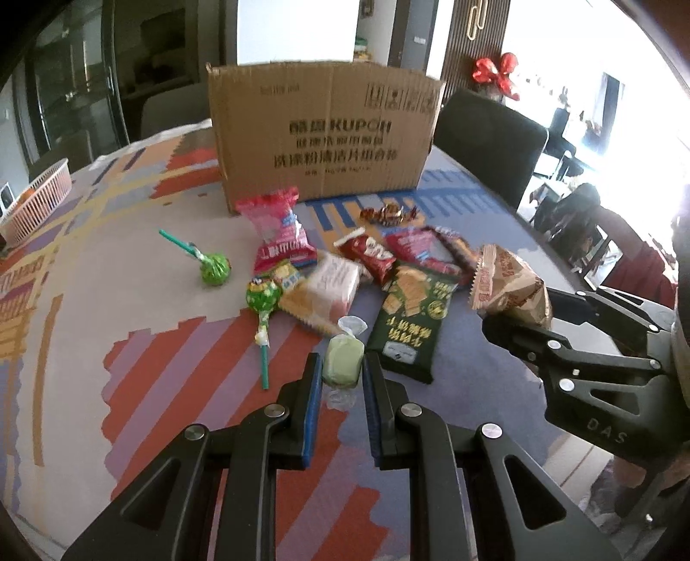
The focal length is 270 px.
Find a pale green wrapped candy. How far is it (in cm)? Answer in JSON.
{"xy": [342, 361], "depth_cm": 11.3}
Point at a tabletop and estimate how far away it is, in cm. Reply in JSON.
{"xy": [130, 268], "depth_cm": 19.6}
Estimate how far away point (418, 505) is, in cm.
4.3
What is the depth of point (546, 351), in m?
0.102
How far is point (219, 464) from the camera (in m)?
0.061
